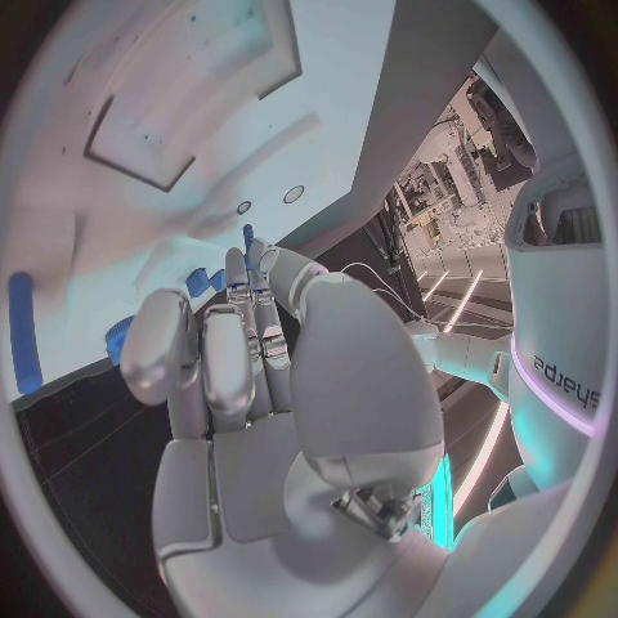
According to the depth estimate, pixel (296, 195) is 16 centimetres from the camera.
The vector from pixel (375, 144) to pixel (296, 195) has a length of 10 centimetres.
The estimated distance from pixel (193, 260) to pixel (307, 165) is 12 centimetres.
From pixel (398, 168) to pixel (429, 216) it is 384 centimetres.
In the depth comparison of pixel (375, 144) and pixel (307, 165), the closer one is pixel (307, 165).
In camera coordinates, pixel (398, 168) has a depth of 24 centimetres.
